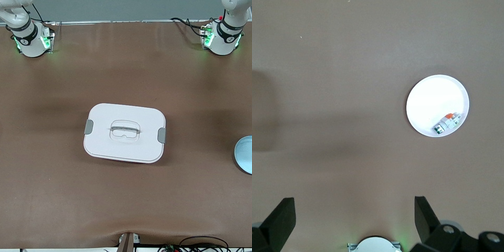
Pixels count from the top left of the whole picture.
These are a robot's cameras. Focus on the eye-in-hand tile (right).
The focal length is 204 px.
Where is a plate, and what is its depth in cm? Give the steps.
Position in the image: (430, 103)
Edges: (405, 106), (469, 106)
Size in the image = 469 - 405 = 64 px
Physical size ~ 18.7 cm
Distance = focal length * physical size / size in the image = 204 * 18.7 / 64 = 59.6 cm
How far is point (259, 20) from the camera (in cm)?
57.0
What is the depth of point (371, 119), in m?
0.626
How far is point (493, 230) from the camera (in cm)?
70.3
